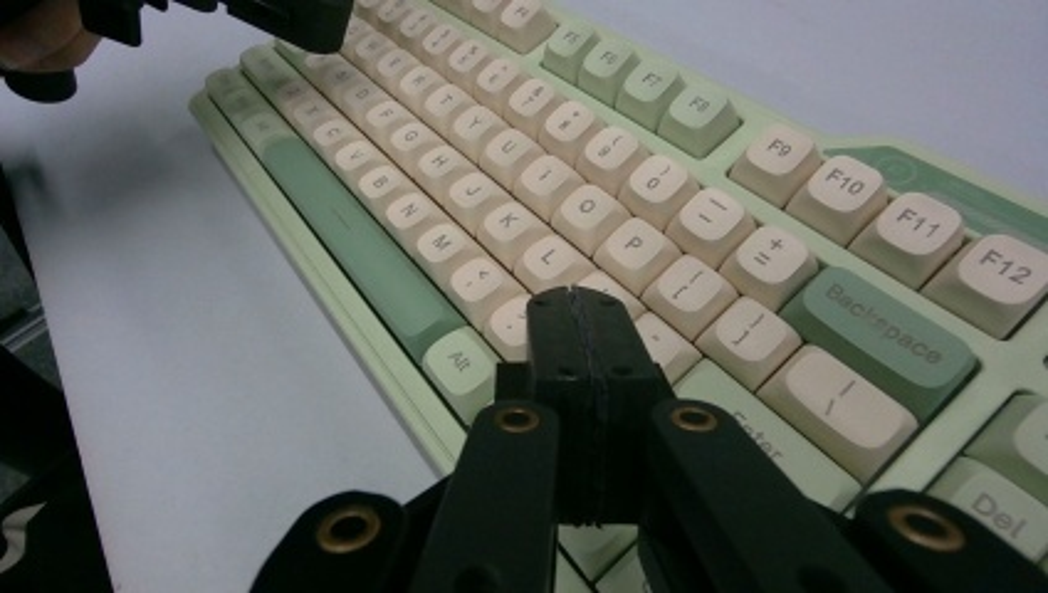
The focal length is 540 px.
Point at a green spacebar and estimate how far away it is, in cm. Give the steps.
Pixel: (409, 302)
Edges: (337, 260), (379, 225)
Span in the image = sqrt((379 - 337)**2 + (260 - 225)**2) = 55 px
True span ~ 1.7 cm
Depth = focal length * true span / span in the image = 540 * 1.7 / 55 = 16.7 cm
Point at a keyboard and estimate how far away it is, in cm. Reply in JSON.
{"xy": [490, 159], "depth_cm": 17.6}
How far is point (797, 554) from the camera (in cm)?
4.6
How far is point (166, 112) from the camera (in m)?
0.287
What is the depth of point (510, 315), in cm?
14.4
